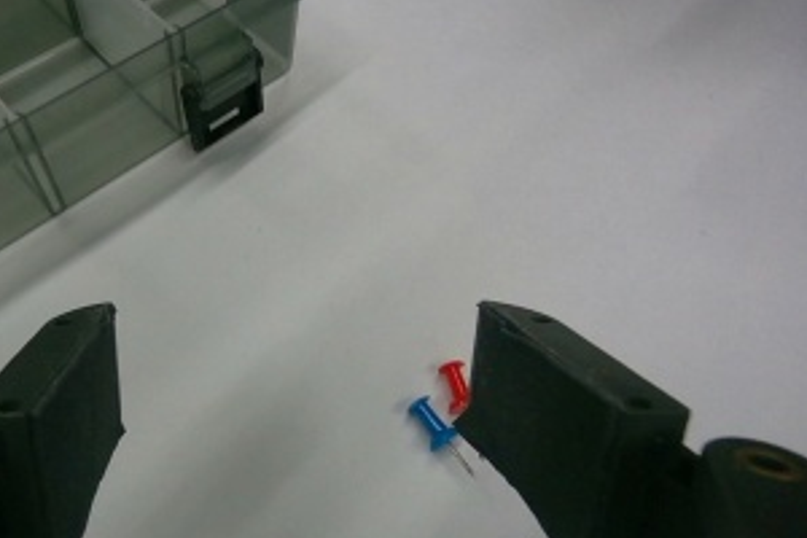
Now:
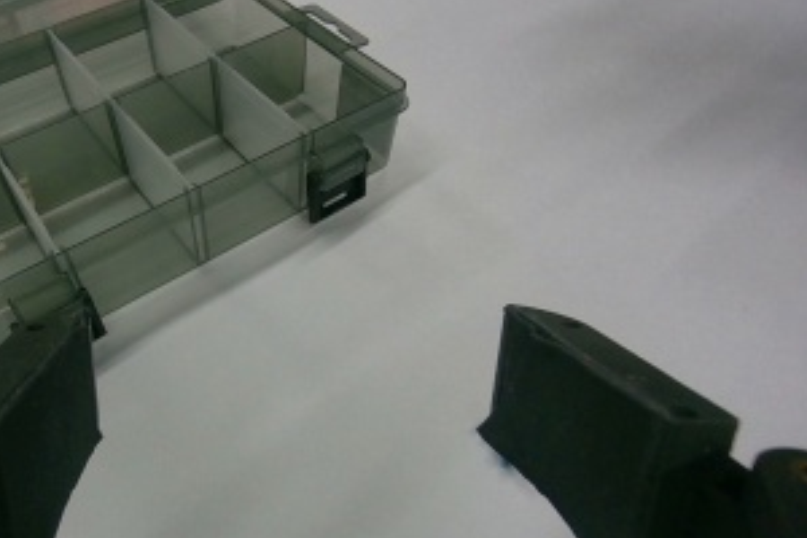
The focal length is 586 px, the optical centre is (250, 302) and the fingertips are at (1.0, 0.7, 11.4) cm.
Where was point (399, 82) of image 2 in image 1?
out of view
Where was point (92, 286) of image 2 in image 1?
out of view
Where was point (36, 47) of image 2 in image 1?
out of view
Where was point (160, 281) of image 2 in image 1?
[4, 240]
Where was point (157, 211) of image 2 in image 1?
out of view
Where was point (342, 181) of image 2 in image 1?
[230, 95]
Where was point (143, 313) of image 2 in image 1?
out of view
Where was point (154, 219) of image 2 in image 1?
out of view
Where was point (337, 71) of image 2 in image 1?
out of view
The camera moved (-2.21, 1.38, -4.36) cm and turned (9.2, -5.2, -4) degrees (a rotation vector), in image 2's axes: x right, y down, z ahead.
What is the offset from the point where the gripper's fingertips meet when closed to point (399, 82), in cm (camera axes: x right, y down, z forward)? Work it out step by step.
In image 1: out of view, so can't triangulate
Depth by eye ~ 22.7 cm
Right of the camera = (x - centre x) * depth / focal length = (399 - 250) * 22.7 / 586 = 5.8 cm
Down from the camera = (y - centre y) * depth / focal length = (82 - 302) * 22.7 / 586 = -8.5 cm
Offset = (right, down, depth) - fingertips = (5.8, -8.5, 22.7) - (1.0, 0.7, 11.4) = (4.8, -9.2, 11.3) cm
Between the fingers? no
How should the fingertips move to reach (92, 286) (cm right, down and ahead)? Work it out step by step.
In image 1: out of view, so can't triangulate
Depth by eye ~ 19.7 cm
Right of the camera = (x - centre x) * depth / focal length = (92 - 250) * 19.7 / 586 = -5.3 cm
Down from the camera = (y - centre y) * depth / focal length = (286 - 302) * 19.7 / 586 = -0.5 cm
Offset = (right, down, depth) - fingertips = (-5.3, -0.5, 19.7) - (1.0, 0.7, 11.4) = (-6.3, -1.2, 8.3) cm
Between the fingers? no
